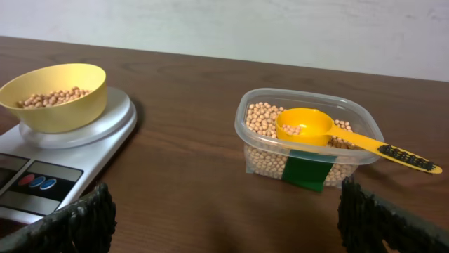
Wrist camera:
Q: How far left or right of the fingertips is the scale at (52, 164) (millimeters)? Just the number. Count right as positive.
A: -209
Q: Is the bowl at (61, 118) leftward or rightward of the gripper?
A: left
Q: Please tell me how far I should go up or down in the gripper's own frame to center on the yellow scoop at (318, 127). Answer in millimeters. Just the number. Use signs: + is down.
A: 47
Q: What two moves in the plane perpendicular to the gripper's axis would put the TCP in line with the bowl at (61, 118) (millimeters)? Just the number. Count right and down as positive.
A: [-190, 31]
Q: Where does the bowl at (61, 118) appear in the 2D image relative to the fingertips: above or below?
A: above
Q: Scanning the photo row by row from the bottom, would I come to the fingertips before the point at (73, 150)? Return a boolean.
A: true
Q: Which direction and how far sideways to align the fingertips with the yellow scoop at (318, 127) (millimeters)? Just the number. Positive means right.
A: 117
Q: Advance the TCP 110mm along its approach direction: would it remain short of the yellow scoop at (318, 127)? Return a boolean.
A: true
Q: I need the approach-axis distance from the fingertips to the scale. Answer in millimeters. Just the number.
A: 158
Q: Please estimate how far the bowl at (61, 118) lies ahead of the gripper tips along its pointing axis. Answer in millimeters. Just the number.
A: 171
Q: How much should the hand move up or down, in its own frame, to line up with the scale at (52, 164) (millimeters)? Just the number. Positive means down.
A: 87
